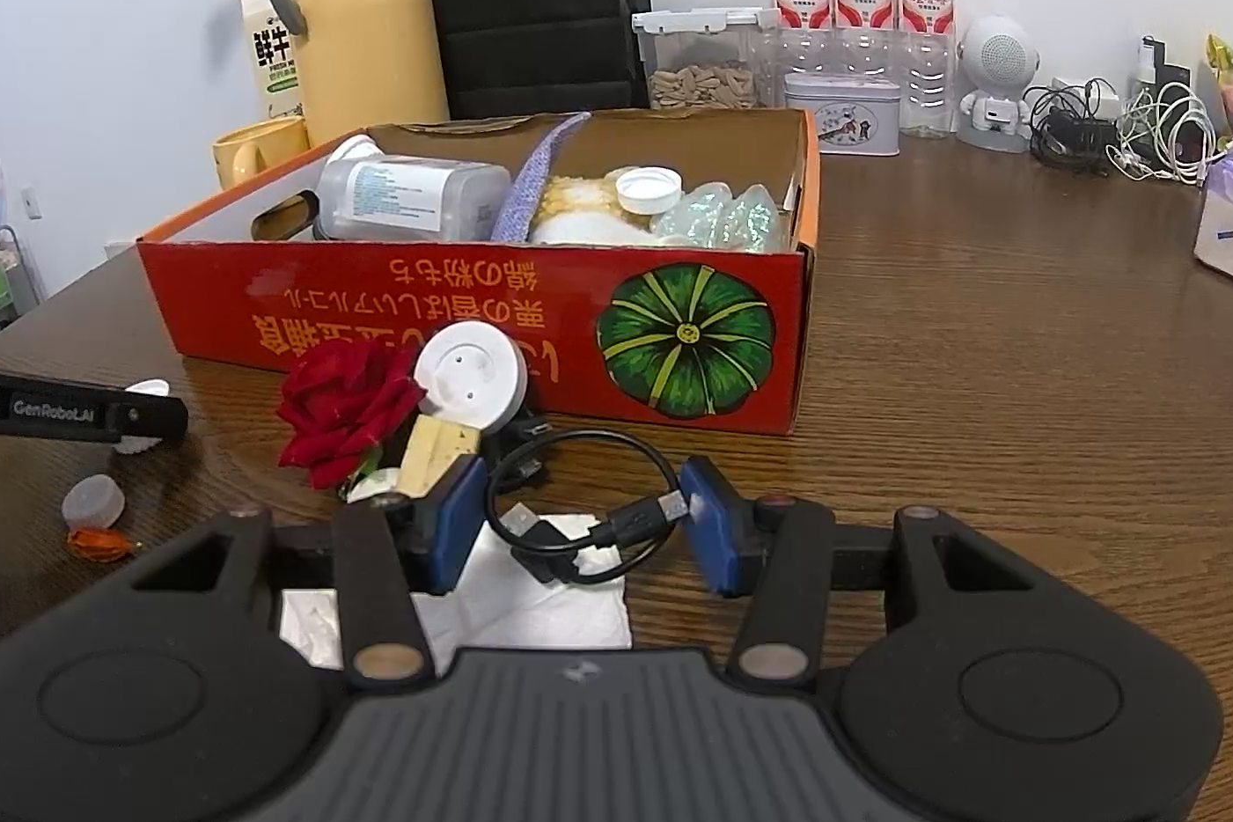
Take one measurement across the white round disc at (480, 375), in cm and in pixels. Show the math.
True size ≈ 4.0 cm
Edge pixels: (417, 359), (527, 388)
Size in the image = √((527 − 417)² + (388 − 359)²) = 114 px
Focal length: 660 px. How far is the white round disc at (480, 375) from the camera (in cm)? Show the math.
Depth = focal length × true size / size in the image = 660 × 4.0 / 114 = 23.2 cm
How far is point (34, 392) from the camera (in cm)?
15.1
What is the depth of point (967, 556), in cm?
7.5
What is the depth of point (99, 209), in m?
1.129
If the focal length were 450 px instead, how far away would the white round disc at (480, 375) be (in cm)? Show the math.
Depth = focal length × true size / size in the image = 450 × 4.0 / 114 = 15.8 cm
